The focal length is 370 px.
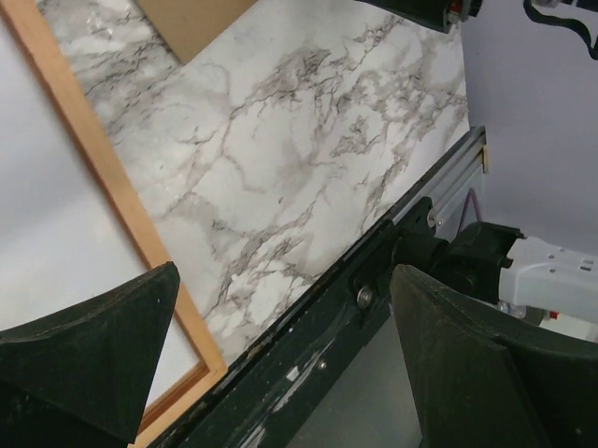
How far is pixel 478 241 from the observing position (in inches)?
15.97

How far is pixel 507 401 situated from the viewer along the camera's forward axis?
68 mm

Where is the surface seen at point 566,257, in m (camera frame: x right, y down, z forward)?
(0.262, 0.028, 0.357)

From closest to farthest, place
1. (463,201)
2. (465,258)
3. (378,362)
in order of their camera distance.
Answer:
(465,258) → (378,362) → (463,201)

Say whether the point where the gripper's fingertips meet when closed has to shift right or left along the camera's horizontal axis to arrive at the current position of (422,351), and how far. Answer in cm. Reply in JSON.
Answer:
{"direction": "right", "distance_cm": 4.4}

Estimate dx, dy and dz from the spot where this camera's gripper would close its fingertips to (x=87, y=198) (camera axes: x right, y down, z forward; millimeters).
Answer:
(-130, -38, 82)

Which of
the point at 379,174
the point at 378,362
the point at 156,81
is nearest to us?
the point at 156,81

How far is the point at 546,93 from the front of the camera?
54.0 cm

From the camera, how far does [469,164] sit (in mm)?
631

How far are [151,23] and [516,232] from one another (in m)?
0.399

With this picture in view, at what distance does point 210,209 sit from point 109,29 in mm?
137

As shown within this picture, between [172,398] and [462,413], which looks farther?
[172,398]

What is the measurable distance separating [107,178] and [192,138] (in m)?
0.071

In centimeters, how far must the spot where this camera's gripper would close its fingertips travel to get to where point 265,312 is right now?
21.9

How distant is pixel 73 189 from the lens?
0.225 meters

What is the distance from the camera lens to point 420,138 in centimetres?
50.7

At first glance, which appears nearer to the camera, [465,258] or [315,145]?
[315,145]

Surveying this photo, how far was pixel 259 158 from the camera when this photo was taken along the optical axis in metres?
0.320

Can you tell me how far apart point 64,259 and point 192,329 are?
0.346 feet

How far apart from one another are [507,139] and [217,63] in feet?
1.761

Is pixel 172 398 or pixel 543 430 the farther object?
pixel 172 398

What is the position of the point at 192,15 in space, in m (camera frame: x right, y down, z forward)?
(-0.076, -0.150, 0.255)

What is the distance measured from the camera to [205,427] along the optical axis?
0.331 metres

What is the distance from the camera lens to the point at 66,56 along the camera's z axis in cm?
21.0

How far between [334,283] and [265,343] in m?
0.107

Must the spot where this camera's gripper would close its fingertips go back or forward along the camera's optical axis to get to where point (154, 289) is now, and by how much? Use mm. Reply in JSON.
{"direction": "back", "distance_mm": 23}

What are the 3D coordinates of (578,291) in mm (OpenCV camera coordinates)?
(255, 58, 333)
